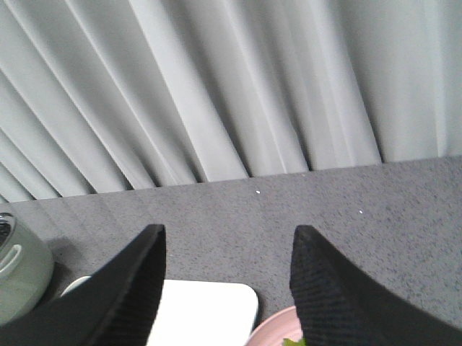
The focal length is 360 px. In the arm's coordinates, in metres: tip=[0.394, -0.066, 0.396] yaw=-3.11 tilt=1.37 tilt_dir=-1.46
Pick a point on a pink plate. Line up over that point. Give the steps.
Pink plate: pixel (281, 326)
Spot straight below the gripper: below the picture
Offset right in the picture ≈ -0.051 m
Offset up in the picture ≈ 0.168 m
Picture right, in the arm's axes = (cos(yaw), sin(yaw)) = (cos(-3.11), sin(-3.11)) = (-1.000, -0.032)
Picture up, in the arm's axes = (-sin(yaw), cos(yaw)) = (0.032, -1.000)
Move = offset right × picture right + offset up × picture up = -0.051 × (-1.000, -0.032) + 0.168 × (0.032, -1.000) = (0.056, -0.166) m
Target = tip + move = (0.394, -0.066) + (0.056, -0.166) = (0.450, -0.232) m
Length of the move = √(0.056² + (-0.166)²) = 0.175 m
Lined up before moving (within 0.02 m)? 0.175 ≥ 0.02, so no
